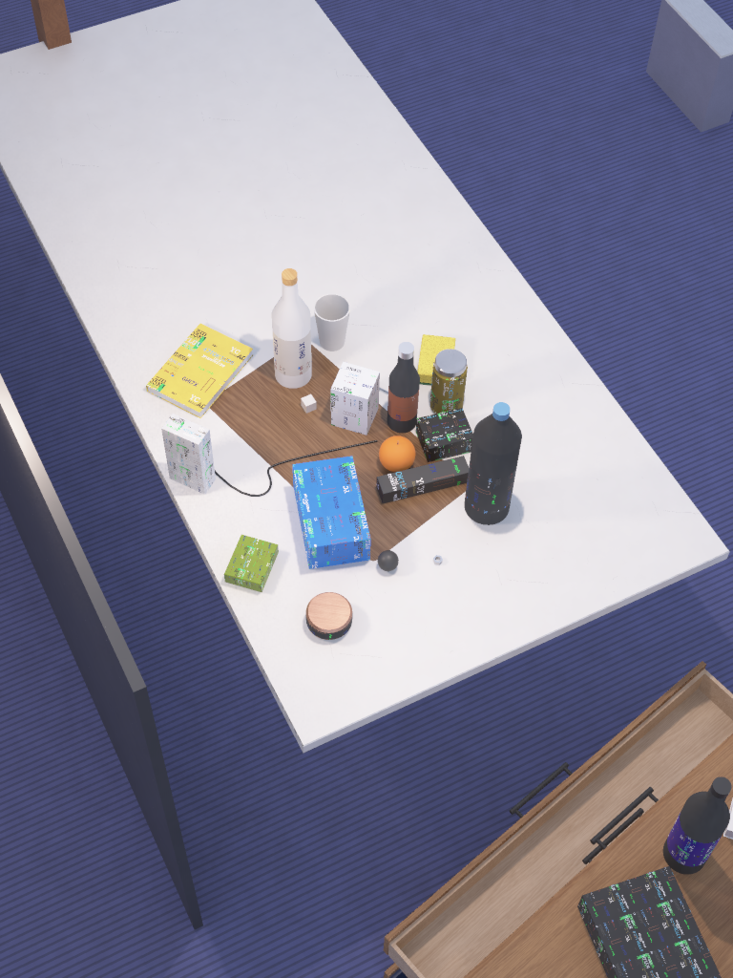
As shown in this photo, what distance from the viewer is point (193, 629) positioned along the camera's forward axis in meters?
3.384

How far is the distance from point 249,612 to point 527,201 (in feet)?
6.318

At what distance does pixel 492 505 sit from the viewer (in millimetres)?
2765

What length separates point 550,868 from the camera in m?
2.856

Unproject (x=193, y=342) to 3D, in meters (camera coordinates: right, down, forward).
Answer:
(-0.359, -0.303, 3.036)

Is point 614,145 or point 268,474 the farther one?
point 614,145

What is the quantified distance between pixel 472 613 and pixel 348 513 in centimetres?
29.6

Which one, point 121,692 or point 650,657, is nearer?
point 121,692

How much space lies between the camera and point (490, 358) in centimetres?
305.2

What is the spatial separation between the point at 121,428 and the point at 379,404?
0.969 meters

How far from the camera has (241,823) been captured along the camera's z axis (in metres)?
3.124

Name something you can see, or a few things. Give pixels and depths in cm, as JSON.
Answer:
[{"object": "ball", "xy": [387, 561], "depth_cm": 272.9}]

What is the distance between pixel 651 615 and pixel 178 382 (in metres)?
1.250

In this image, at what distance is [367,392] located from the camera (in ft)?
9.337

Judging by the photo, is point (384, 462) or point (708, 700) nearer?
point (384, 462)

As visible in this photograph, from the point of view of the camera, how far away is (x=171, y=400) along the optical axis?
296.6 centimetres

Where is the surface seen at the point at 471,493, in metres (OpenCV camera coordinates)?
(0.197, 0.008, 2.768)

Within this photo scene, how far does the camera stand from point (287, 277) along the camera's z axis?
9.076ft
